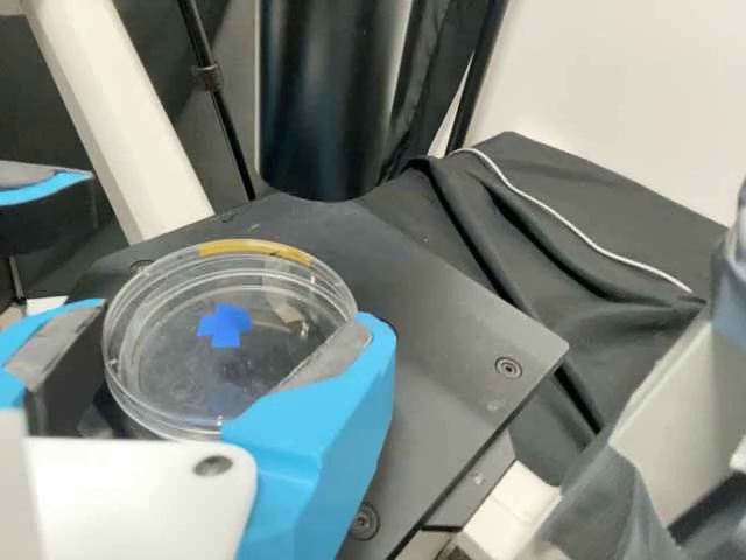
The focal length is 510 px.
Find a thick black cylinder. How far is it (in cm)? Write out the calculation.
Position in the image: (328, 76)
Edge pixels: (261, 100), (391, 100)
Apparent size = 391 - 261 = 130 px
Real size: about 4.1 cm
Distance = focal length * real size / apparent size = 510 * 4.1 / 130 = 16.1 cm
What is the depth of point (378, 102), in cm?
16.2
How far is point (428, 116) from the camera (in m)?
1.085
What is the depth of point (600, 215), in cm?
76.6
